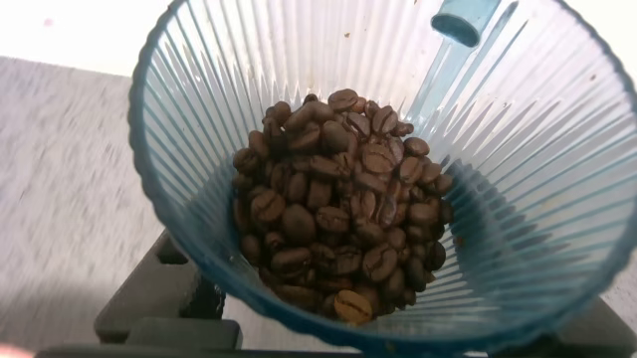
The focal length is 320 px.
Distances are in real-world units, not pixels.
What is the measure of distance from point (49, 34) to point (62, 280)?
204 mm

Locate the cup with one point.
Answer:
[518, 170]

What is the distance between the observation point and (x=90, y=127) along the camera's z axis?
265mm

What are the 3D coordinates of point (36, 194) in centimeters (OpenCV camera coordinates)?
(-20.2, 0.9, 23.1)

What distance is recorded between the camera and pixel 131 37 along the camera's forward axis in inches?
10.78

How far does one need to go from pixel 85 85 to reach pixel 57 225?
5.16 inches

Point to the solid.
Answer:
(342, 224)

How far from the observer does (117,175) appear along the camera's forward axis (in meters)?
0.254

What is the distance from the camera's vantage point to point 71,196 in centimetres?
23.7

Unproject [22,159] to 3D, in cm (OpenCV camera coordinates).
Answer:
(-22.0, -1.7, 23.9)

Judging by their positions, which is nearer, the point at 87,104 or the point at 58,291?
the point at 58,291

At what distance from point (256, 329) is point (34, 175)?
19.9 centimetres

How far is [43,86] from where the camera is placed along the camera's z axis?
0.271 metres

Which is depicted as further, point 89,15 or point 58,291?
point 89,15

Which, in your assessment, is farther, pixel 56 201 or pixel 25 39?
pixel 25 39

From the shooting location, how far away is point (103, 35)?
0.271 meters

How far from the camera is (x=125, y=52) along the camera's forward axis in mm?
286

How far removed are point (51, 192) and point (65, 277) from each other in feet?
0.217

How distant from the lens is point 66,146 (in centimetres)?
25.3
